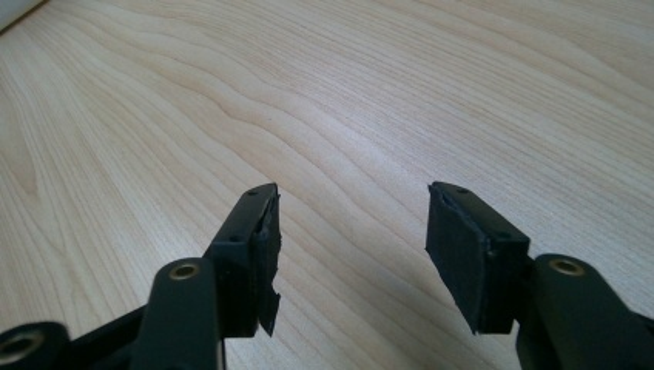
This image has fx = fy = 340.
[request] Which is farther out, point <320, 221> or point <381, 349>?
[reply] Point <320, 221>
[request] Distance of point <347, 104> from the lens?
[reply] About 6.6 inches
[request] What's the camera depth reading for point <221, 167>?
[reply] About 6.6 inches
